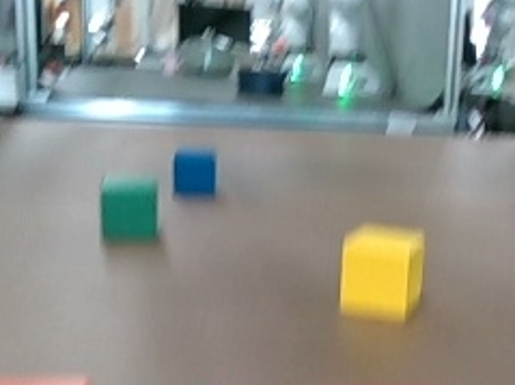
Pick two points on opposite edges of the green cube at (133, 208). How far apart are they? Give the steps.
Actual size: about 4.8 cm
Opposite edges: (102, 208), (156, 208)
Size in pixels = 156 - 102 = 54 px
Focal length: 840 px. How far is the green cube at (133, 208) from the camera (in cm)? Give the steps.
Depth = focal length * actual size / size in pixels = 840 * 4.8 / 54 = 74.7 cm
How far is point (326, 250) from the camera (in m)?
0.769
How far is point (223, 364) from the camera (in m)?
0.479
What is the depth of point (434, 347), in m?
0.528
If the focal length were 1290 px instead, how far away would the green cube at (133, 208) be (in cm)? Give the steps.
Depth = focal length * actual size / size in pixels = 1290 * 4.8 / 54 = 114.7 cm
